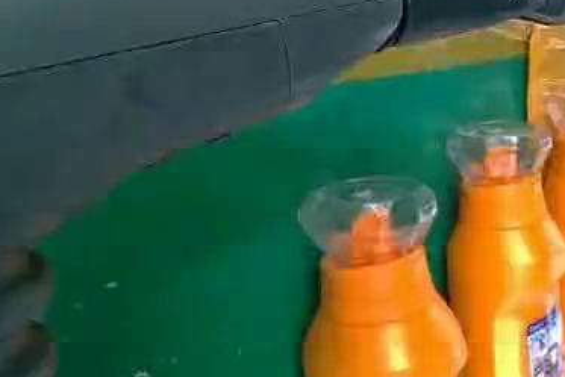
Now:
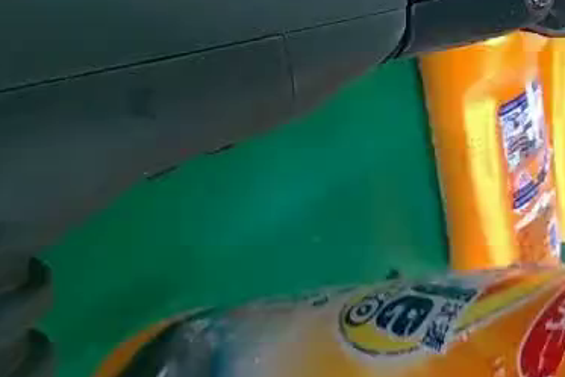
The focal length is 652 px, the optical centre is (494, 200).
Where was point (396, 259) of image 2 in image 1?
out of view
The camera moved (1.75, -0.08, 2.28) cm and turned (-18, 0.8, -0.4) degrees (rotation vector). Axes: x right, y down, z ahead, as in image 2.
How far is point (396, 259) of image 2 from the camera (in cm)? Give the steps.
In image 1: out of view, so can't triangulate
Estimated depth ≈ 43.9 cm
